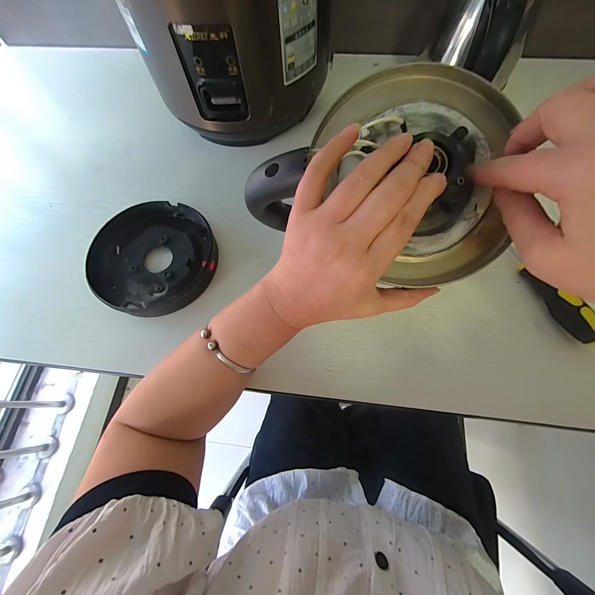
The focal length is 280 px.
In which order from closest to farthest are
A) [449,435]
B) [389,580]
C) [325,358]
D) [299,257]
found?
[299,257] → [389,580] → [325,358] → [449,435]

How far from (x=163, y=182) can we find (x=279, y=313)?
34.4 cm

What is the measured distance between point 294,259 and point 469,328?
0.814 feet

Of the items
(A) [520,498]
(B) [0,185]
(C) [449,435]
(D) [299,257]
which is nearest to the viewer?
(D) [299,257]

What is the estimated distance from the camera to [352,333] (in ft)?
1.054

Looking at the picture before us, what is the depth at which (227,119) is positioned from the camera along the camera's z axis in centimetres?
37.8

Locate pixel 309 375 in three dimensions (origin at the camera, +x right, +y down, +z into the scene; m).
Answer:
(0.013, 0.087, 0.306)

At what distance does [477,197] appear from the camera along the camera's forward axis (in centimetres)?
19.2

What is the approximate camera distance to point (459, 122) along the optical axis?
191 millimetres

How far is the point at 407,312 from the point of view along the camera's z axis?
0.330 metres

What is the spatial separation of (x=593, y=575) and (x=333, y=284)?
2.368 ft

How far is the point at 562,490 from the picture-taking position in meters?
0.560

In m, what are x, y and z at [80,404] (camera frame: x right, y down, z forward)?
(-0.716, 0.353, 0.909)

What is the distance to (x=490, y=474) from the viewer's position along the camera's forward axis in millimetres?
728

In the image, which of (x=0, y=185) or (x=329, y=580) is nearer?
(x=329, y=580)

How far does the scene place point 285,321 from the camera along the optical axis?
212 millimetres

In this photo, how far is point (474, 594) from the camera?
19.6cm

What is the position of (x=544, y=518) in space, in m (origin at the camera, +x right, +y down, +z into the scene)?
(0.489, 0.436, 0.545)

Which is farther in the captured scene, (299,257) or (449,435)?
(449,435)

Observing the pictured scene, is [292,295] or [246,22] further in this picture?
[246,22]

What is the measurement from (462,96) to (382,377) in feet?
0.846

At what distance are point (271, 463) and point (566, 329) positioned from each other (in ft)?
1.560

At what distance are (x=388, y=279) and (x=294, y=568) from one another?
21.8cm
